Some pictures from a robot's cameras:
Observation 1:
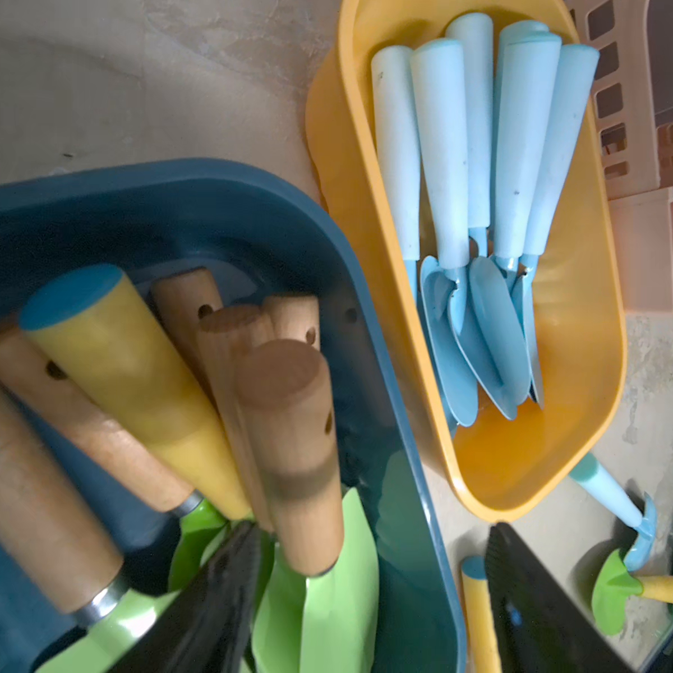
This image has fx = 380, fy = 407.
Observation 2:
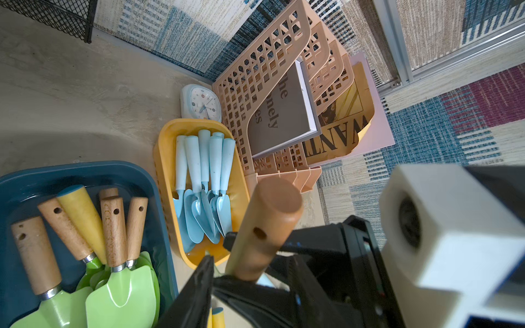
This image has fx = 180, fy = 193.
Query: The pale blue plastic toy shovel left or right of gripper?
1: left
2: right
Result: 1
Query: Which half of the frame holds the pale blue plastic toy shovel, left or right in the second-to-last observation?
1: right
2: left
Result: 1
